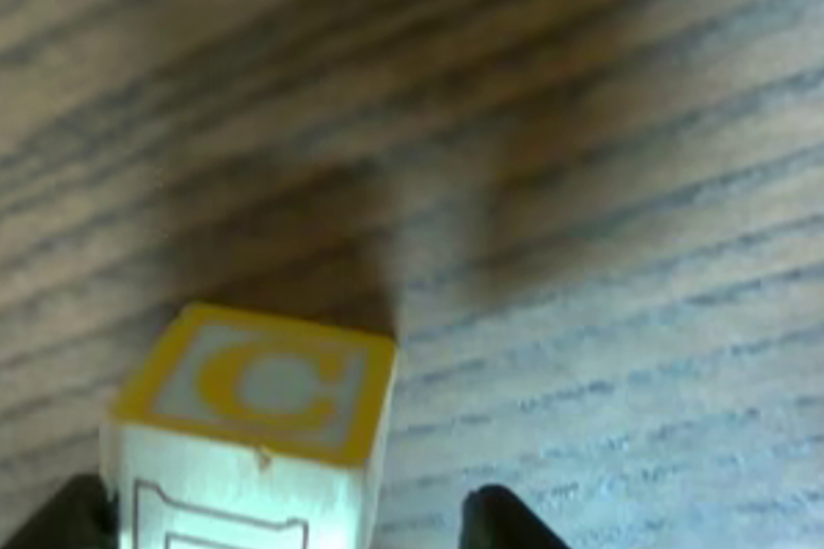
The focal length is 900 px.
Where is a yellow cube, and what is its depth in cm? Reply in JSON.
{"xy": [249, 415], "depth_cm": 9.4}
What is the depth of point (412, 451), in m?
0.125
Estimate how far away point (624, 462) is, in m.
0.119
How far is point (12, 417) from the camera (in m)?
0.139
